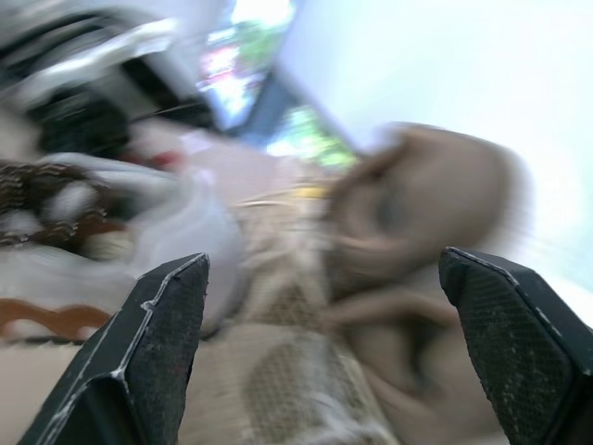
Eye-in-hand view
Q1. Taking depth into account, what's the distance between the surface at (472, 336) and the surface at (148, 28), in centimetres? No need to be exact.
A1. It's about 19 cm.

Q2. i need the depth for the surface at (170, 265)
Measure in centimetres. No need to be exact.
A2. It's 9 cm away.

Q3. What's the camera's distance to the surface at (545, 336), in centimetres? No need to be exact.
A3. 6 cm.

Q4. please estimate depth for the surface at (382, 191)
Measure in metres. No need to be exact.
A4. The depth is 0.23 m.

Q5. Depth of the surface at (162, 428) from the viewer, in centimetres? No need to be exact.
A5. Its depth is about 7 cm.

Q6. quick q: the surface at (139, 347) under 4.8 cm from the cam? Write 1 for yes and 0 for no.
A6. 0

